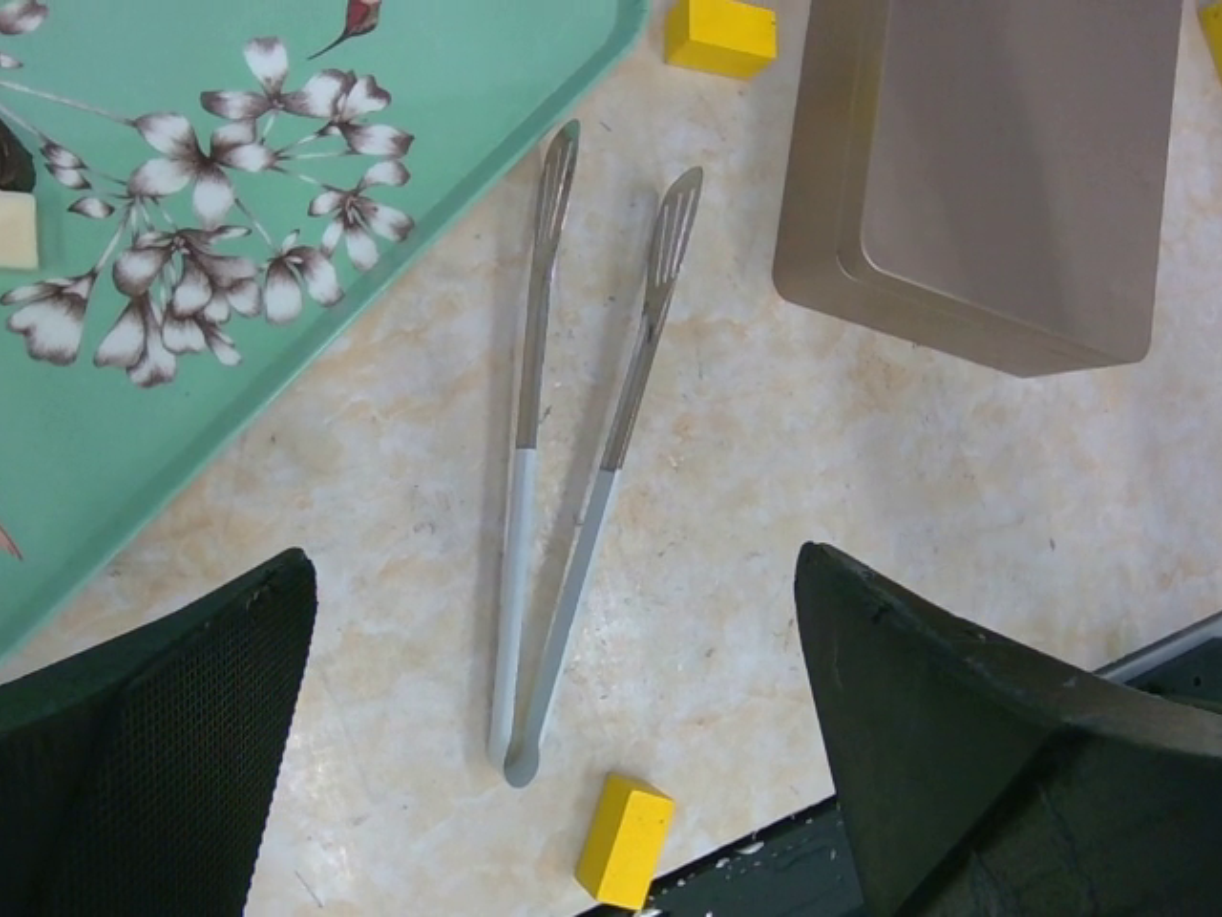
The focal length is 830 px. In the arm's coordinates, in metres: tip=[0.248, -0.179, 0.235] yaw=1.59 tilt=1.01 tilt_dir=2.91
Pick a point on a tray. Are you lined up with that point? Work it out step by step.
Tray: pixel (258, 172)
Going straight down, the gripper lands at: (370, 549)
Gap right in the image ≈ -0.051 m
Gap up in the image ≈ 0.155 m
Image right, in the arm's axes = (cos(yaw), sin(yaw)) = (cos(1.59), sin(1.59)) = (-0.019, 1.000)
Image up, in the arm's axes = (-sin(yaw), cos(yaw)) = (-1.000, -0.019)
Move = gap right · image right + gap up · image up = -0.051 · (-0.019, 1.000) + 0.155 · (-1.000, -0.019) = (-0.154, -0.054) m
Goal = tip + move = (0.248, -0.179) + (-0.154, -0.054) = (0.094, -0.233) m
Length of the move = √((-0.154)² + (-0.054)²) = 0.163 m
Lined up (within 0.02 m)? 0.163 ≥ 0.02, so no
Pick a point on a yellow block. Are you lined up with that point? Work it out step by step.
Yellow block: pixel (617, 860)
Going straight down, the gripper lands at: (370, 549)
Gap right in the image ≈ 0.107 m
Gap up in the image ≈ -0.137 m
Image right, in the arm's axes = (cos(yaw), sin(yaw)) = (cos(1.59), sin(1.59)) = (-0.019, 1.000)
Image up, in the arm's axes = (-sin(yaw), cos(yaw)) = (-1.000, -0.019)
Move = gap right · image right + gap up · image up = 0.107 · (-0.019, 1.000) + (-0.137) · (-1.000, -0.019) = (0.135, 0.110) m
Goal = tip + move = (0.248, -0.179) + (0.135, 0.110) = (0.383, -0.069) m
Length of the move = √(0.135² + 0.110²) = 0.174 m
Lined up (within 0.02 m)? 0.174 ≥ 0.02, so no
